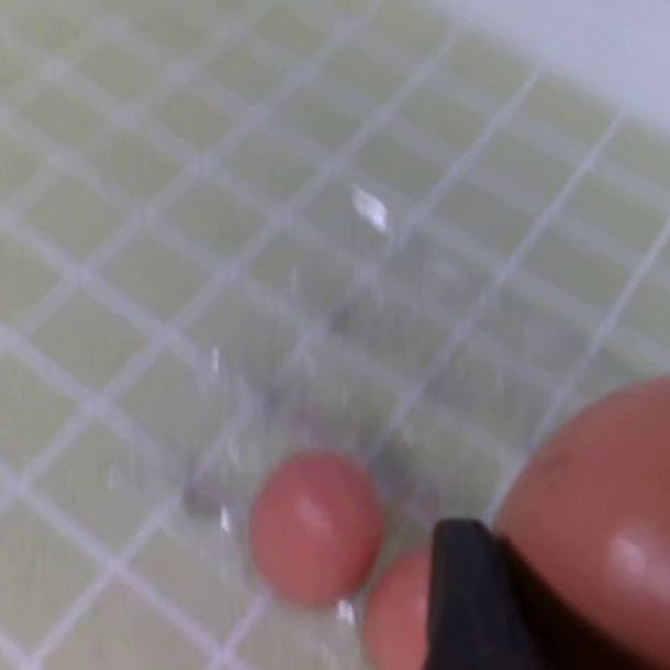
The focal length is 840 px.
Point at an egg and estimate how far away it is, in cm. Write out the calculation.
Location: (316, 517)
Endpoints: (316, 451), (316, 606)
Apparent size = 606 - 451 = 155 px
Real size ≈ 4.9 cm
Distance = focal length * real size / apparent size = 840 * 4.9 / 155 = 26.6 cm
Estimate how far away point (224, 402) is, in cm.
33.2
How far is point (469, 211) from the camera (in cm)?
39.4
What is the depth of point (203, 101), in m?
0.41
